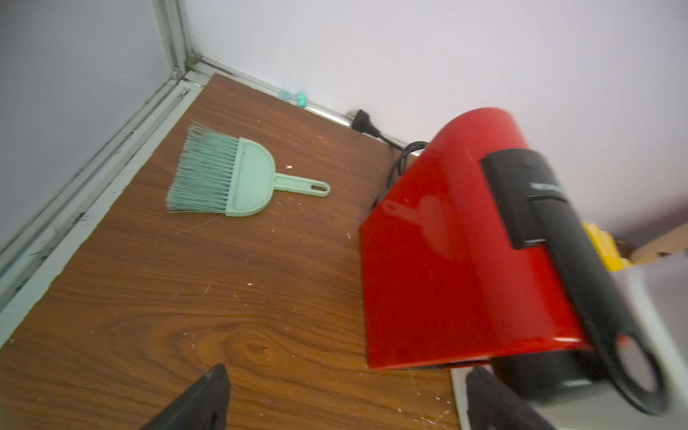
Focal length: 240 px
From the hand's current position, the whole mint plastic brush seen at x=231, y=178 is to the left.
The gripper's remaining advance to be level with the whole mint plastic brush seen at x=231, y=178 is 248 millimetres.
